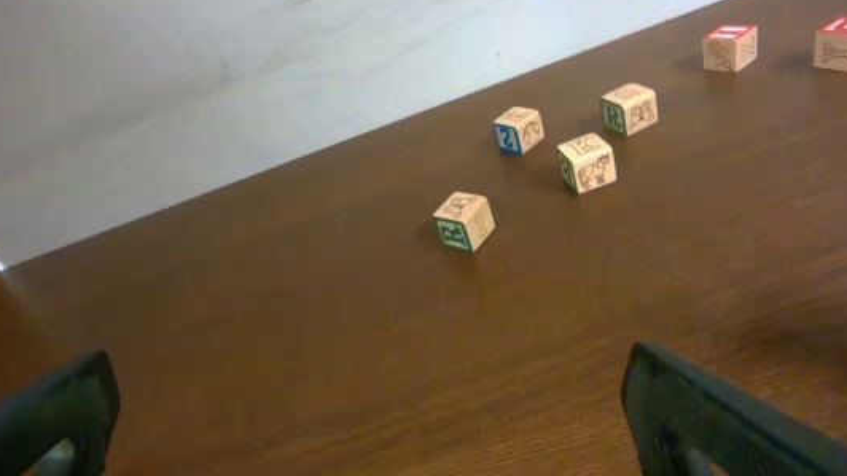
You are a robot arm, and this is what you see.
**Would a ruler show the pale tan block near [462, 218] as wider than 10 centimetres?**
No.

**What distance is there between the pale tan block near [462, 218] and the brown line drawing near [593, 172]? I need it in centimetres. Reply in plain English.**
The actual distance between the pale tan block near [462, 218] and the brown line drawing near [593, 172] is close to 10.5 centimetres.

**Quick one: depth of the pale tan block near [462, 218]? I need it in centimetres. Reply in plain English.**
The camera sees the pale tan block near [462, 218] at a depth of 36.6 centimetres.

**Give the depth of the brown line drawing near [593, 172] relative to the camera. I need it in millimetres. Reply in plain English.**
From where the picture was taken, the brown line drawing near [593, 172] is about 381 millimetres away.

